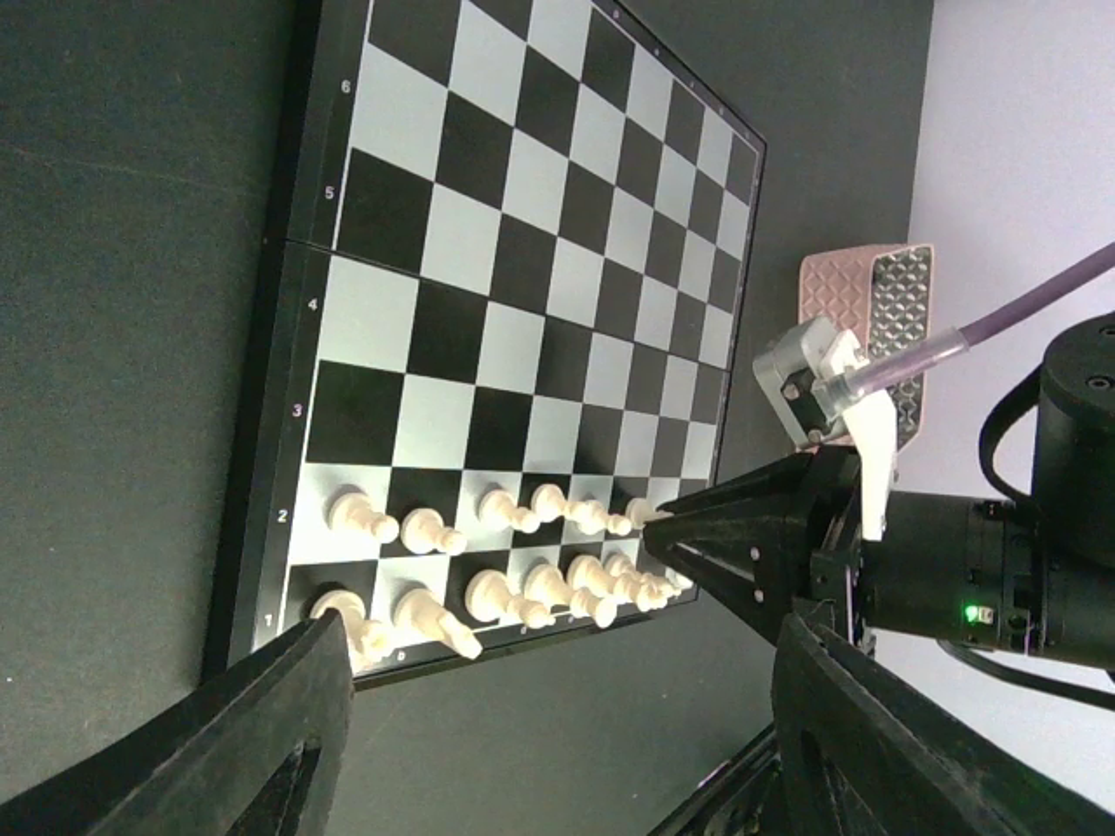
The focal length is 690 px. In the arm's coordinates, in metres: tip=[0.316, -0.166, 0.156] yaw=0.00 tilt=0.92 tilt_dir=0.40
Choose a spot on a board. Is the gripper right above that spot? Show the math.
Board: at (509, 225)
Going straight down, the gripper lands at: (166, 494)
Offset right in the image ~ 0.117 m
Offset up in the image ~ 0.085 m
Image right, in the arm's axes = (cos(yaw), sin(yaw)) = (cos(0.00), sin(0.00)) = (1.000, 0.000)
Image up, in the arm's axes = (-sin(yaw), cos(yaw)) = (0.000, 1.000)
Move = offset right * image right + offset up * image up = 0.117 * (1.000, 0.000) + 0.085 * (0.000, 1.000) = (0.117, 0.085) m
New position = tip + move = (0.316, -0.166) + (0.117, 0.085) = (0.433, -0.081) m
Length of the move = sqrt(0.117**2 + 0.085**2) = 0.145 m
Lined up (within 0.02 m)? 0.145 >= 0.02, so no
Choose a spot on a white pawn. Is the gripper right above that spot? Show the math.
White pawn: at (490, 600)
Going straight down, the gripper lands at: (166, 494)
Offset right in the image ~ 0.103 m
Offset up in the image ~ -0.056 m
Image right, in the arm's axes = (cos(yaw), sin(yaw)) = (cos(0.00), sin(0.00)) = (1.000, 0.000)
Image up, in the arm's axes = (-sin(yaw), cos(yaw)) = (0.000, 1.000)
Move = offset right * image right + offset up * image up = 0.103 * (1.000, 0.000) + (-0.056) * (0.000, 1.000) = (0.103, -0.056) m
New position = tip + move = (0.316, -0.166) + (0.103, -0.056) = (0.419, -0.222) m
Length of the move = sqrt(0.103**2 + (-0.056)**2) = 0.117 m
Lined up (within 0.02 m)? 0.117 >= 0.02, so no
